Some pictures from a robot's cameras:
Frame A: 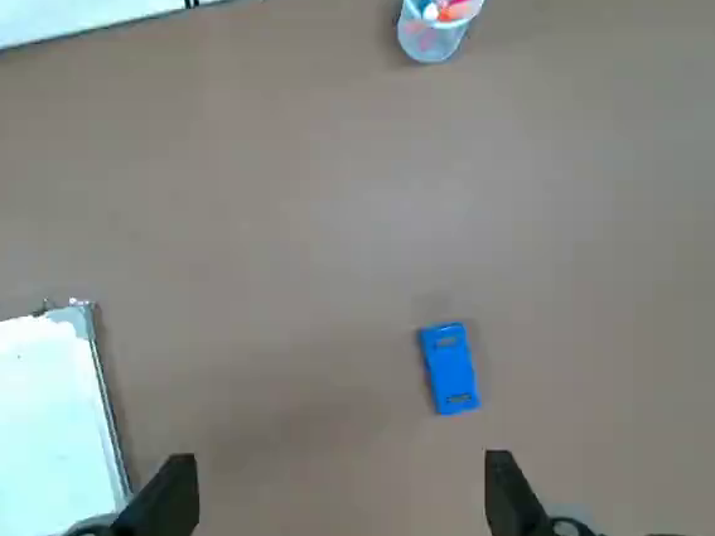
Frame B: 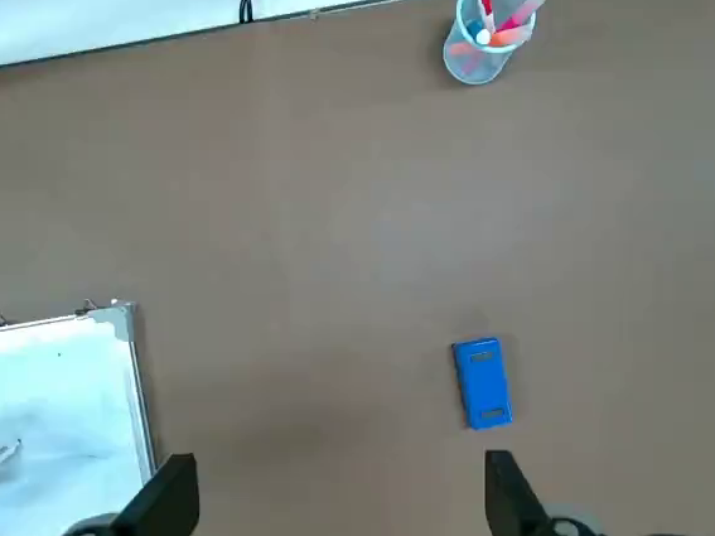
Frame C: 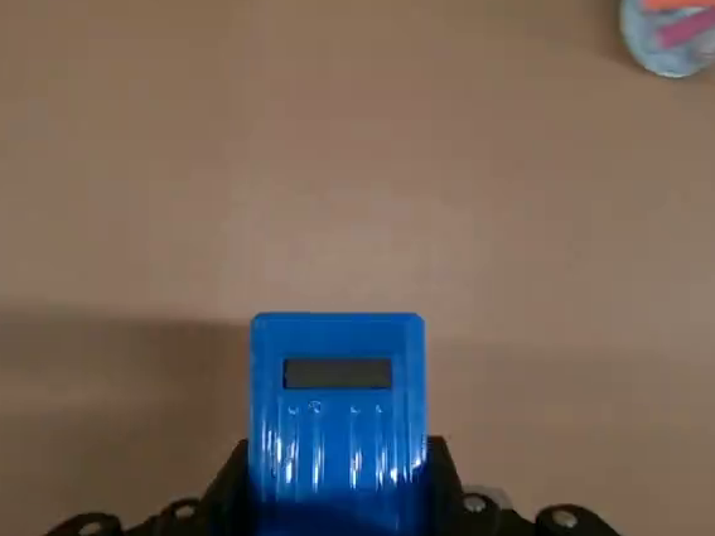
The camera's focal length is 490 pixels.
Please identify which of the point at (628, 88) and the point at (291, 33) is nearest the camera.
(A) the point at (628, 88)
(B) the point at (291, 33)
(B) the point at (291, 33)
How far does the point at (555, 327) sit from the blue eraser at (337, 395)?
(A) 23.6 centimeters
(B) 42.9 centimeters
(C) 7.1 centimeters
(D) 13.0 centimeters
(A) 23.6 centimeters
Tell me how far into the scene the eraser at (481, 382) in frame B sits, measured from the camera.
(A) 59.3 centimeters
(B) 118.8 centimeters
(A) 59.3 centimeters
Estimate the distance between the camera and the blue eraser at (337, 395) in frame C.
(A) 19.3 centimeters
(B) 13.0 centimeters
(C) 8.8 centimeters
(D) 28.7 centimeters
(B) 13.0 centimeters
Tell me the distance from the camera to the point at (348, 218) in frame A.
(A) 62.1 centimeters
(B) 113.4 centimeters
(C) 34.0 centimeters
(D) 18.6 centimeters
(A) 62.1 centimeters
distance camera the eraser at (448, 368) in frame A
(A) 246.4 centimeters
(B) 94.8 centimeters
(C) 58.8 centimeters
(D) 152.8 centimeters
(C) 58.8 centimeters
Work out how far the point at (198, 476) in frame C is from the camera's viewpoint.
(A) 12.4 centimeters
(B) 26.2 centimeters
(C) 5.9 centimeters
(B) 26.2 centimeters
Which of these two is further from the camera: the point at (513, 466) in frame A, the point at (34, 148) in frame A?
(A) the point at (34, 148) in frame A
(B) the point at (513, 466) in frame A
(A) the point at (34, 148) in frame A
